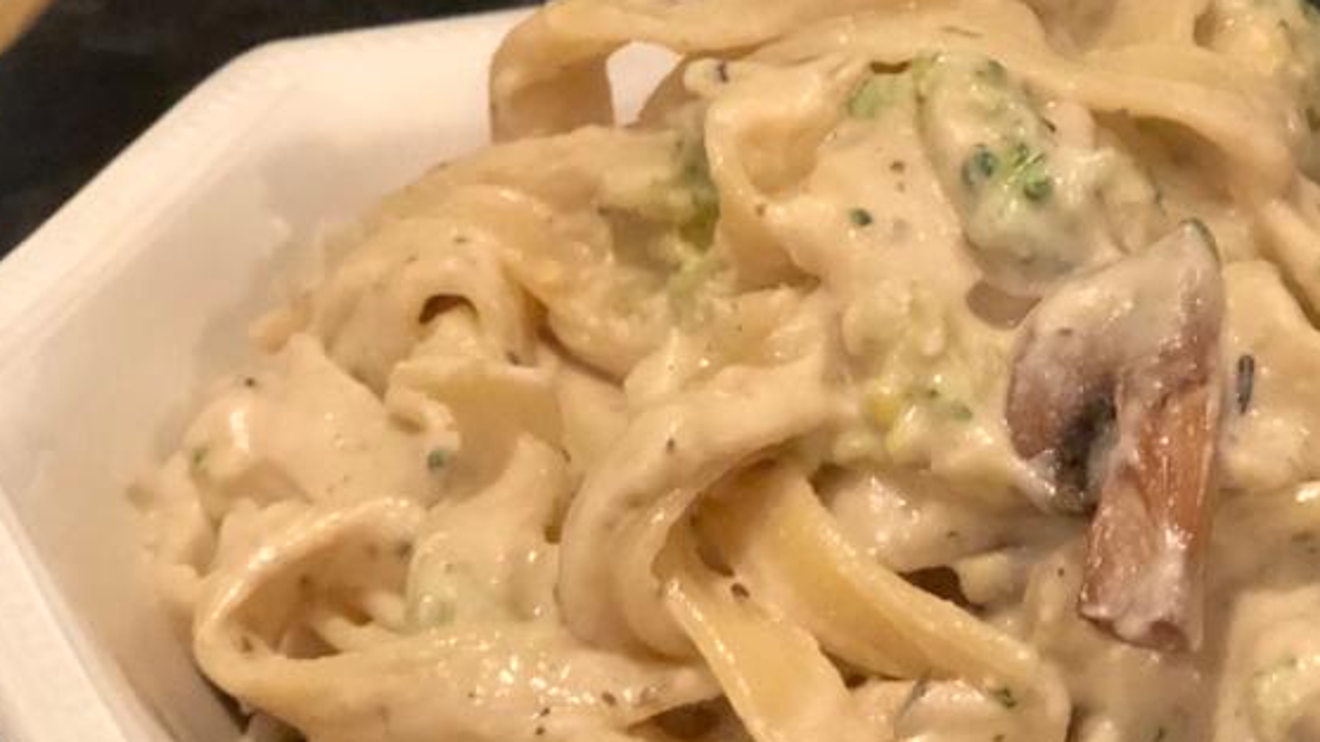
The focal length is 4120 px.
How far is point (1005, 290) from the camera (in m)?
0.41
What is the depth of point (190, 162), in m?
0.47
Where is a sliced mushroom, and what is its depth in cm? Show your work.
Pixel: (1131, 430)
Edge pixels: (1124, 259), (1141, 643)
Apparent size = sqrt((1141 - 1124)**2 + (643 - 259)**2) = 384 px
Physical size ~ 3.7 cm
Depth = focal length * physical size / apparent size = 4120 * 3.7 / 384 = 39.7 cm
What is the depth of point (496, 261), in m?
0.45
